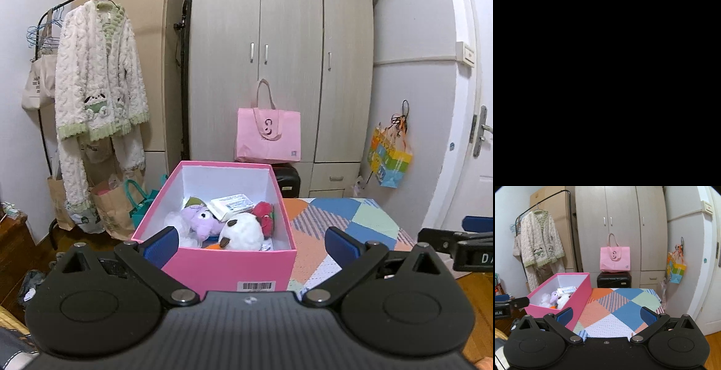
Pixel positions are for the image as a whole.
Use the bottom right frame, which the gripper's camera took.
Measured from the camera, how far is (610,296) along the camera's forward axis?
51.7 centimetres

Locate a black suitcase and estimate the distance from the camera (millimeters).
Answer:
[614,279], 1057 millimeters

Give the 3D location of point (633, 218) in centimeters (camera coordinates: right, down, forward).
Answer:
(29.5, -72.1, 96.2)

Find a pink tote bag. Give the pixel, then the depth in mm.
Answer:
[615, 259], 1071 mm

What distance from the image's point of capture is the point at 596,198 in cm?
88.2

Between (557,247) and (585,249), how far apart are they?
36.2 centimetres

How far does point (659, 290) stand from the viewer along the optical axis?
4.062 feet

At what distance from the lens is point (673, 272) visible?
2.565 ft

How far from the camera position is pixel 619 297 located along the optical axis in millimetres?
508

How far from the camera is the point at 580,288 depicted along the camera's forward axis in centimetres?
40.0

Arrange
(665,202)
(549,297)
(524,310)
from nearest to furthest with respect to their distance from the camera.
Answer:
(549,297) < (665,202) < (524,310)

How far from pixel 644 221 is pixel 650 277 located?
0.684 m

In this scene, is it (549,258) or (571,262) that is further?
(571,262)

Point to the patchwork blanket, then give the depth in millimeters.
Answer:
(622, 310), 416 millimeters

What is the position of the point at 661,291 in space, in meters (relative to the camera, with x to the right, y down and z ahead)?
(0.690, 0.086, 1.196)

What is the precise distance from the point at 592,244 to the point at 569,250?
1.212 feet

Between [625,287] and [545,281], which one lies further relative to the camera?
[625,287]

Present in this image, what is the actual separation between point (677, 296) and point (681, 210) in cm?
86.9

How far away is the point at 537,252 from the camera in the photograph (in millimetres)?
892

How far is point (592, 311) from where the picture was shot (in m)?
0.425
